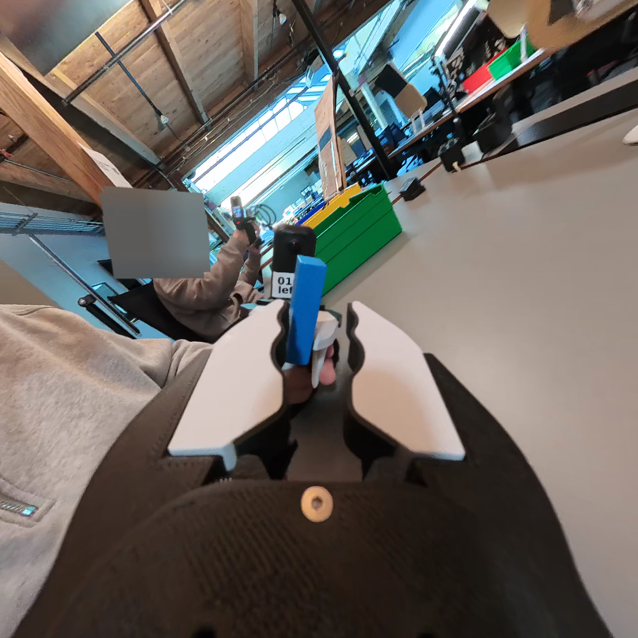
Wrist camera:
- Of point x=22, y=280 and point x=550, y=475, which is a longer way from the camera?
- point x=22, y=280
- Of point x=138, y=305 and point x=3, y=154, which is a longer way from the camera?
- point x=3, y=154
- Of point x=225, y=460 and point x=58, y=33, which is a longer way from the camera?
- point x=58, y=33
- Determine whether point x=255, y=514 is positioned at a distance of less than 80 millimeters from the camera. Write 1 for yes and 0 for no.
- 1
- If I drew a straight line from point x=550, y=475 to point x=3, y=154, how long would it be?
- 4496 millimeters
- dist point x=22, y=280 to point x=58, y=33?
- 2837 millimeters
